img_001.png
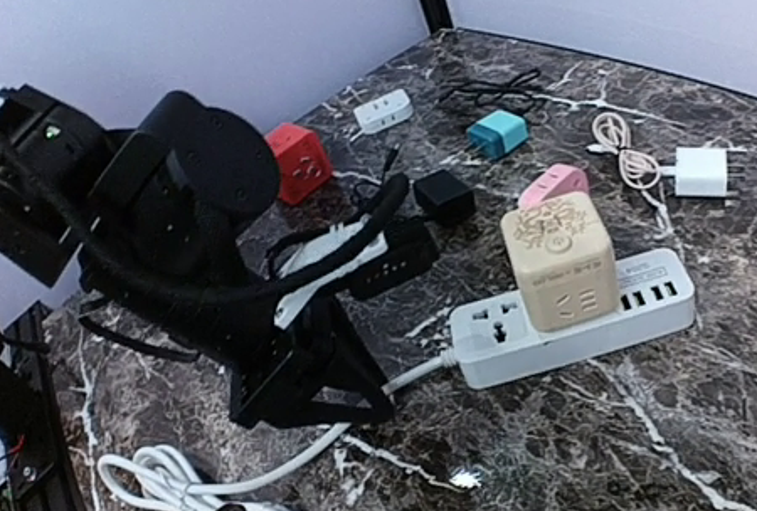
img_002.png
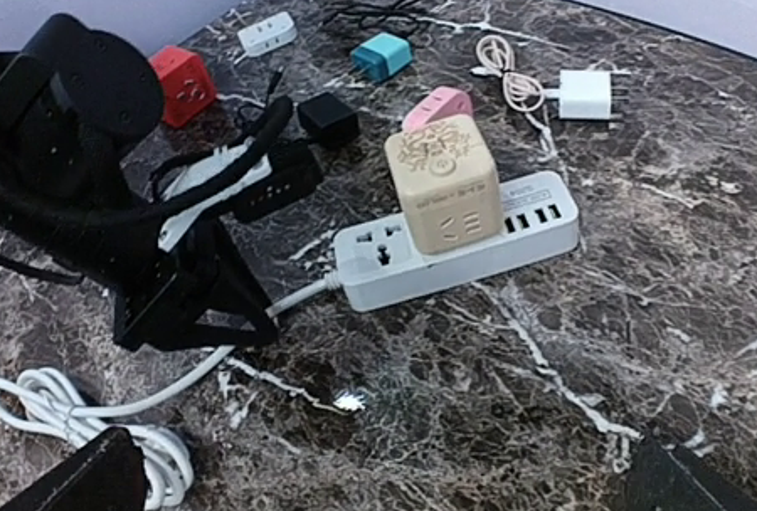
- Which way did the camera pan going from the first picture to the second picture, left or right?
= right
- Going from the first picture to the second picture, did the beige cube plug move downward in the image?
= no
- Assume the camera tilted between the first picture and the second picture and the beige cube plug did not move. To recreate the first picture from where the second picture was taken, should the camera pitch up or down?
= up
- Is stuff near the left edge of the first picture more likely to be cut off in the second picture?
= yes
